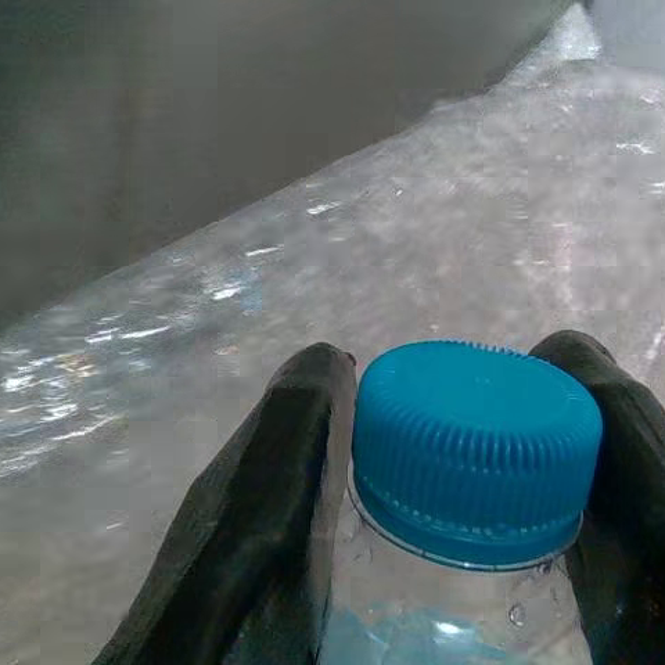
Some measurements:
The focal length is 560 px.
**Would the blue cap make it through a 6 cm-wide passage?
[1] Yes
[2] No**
[1]

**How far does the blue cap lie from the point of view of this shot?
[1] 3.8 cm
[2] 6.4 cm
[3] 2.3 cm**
[2]

